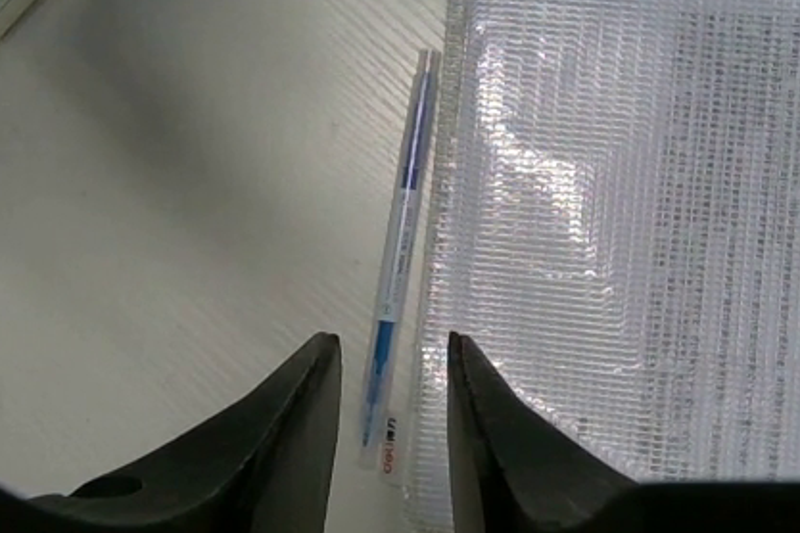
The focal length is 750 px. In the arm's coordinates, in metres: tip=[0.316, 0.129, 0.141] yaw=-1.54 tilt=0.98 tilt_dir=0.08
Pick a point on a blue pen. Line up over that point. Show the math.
Blue pen: pixel (405, 211)
Where the gripper would land: (430, 347)
Offset right in the image ≈ -0.009 m
Offset up in the image ≈ 0.050 m
Image right, in the arm's axes = (cos(yaw), sin(yaw)) = (cos(-1.54), sin(-1.54)) = (0.031, -1.000)
Image up, in the arm's axes = (-sin(yaw), cos(yaw)) = (1.000, 0.031)
Move = offset right * image right + offset up * image up = -0.009 * (0.031, -1.000) + 0.050 * (1.000, 0.031) = (0.050, 0.011) m
Target = tip + move = (0.316, 0.129) + (0.050, 0.011) = (0.366, 0.140) m
Length of the move = sqrt(0.050^2 + 0.011^2) = 0.051 m
Lined up before the move (within 0.02 m)? 0.051 >= 0.02, so no
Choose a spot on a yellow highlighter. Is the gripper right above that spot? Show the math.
Yellow highlighter: pixel (12, 4)
Where the gripper would land: (430, 347)
Offset right in the image ≈ -0.167 m
Offset up in the image ≈ 0.134 m
Image right, in the arm's axes = (cos(yaw), sin(yaw)) = (cos(-1.54), sin(-1.54)) = (0.031, -1.000)
Image up, in the arm's axes = (-sin(yaw), cos(yaw)) = (1.000, 0.031)
Move = offset right * image right + offset up * image up = -0.167 * (0.031, -1.000) + 0.134 * (1.000, 0.031) = (0.129, 0.171) m
Target = tip + move = (0.316, 0.129) + (0.129, 0.171) = (0.445, 0.300) m
Length of the move = sqrt(0.129^2 + 0.171^2) = 0.214 m
Lined up (within 0.02 m)? 0.214 >= 0.02, so no
